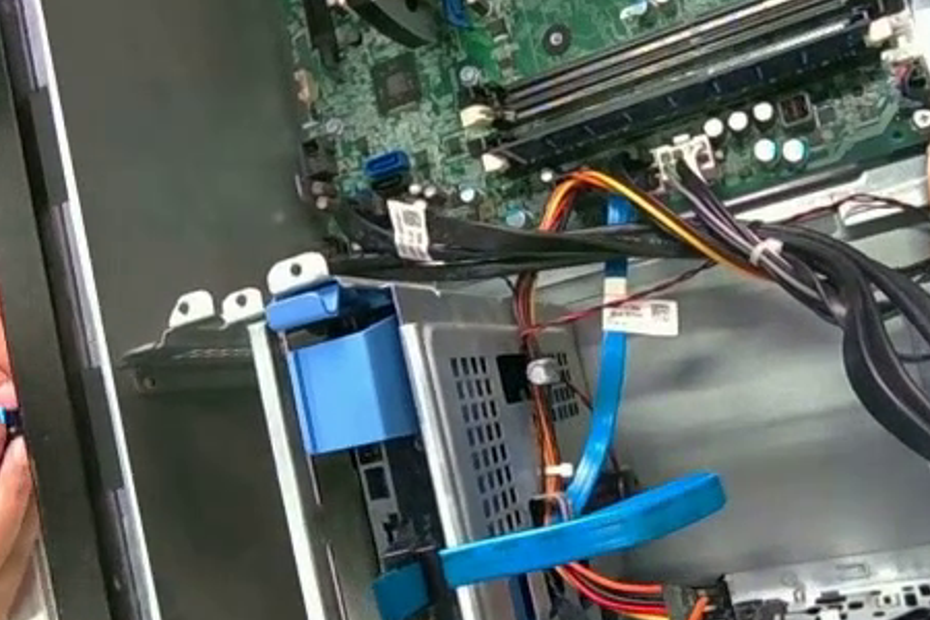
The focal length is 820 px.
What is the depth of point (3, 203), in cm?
21.2
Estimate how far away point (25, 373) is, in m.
0.210
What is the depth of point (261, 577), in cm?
26.7
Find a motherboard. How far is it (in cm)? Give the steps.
Pixel: (515, 15)
Edge pixels: (290, 36), (908, 36)
Size in pixels = 908 - 290 = 618 px
Physical size ≈ 25.4 cm
Distance from the camera = focal length × physical size / size in pixels = 820 × 25.4 / 618 = 33.7 cm
